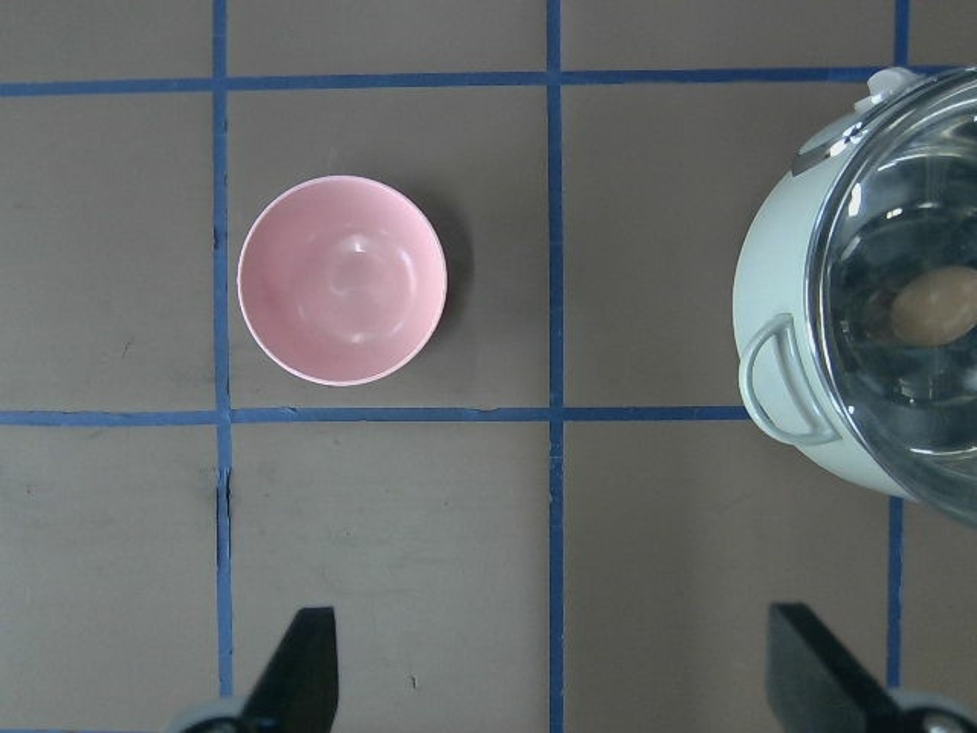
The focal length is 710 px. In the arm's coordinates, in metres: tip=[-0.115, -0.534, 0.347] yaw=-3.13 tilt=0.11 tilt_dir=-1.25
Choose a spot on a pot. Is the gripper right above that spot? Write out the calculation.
Pot: pixel (786, 368)
Where the gripper would land: (526, 447)
Gap right in the picture ≈ 0.142 m
Gap up in the picture ≈ 0.055 m
Picture right, in the arm's axes = (cos(yaw), sin(yaw)) = (cos(-3.13), sin(-3.13)) = (-1.000, -0.012)
Picture up, in the arm's axes = (-sin(yaw), cos(yaw)) = (0.012, -1.000)
Move = gap right * picture right + gap up * picture up = 0.142 * (-1.000, -0.012) + 0.055 * (0.012, -1.000) = (-0.141, -0.057) m
Target = tip + move = (-0.115, -0.534) + (-0.141, -0.057) = (-0.256, -0.591) m
Length of the move = sqrt((-0.141)^2 + (-0.057)^2) = 0.152 m
Lined up (within 0.02 m)? 0.152 >= 0.02, so no
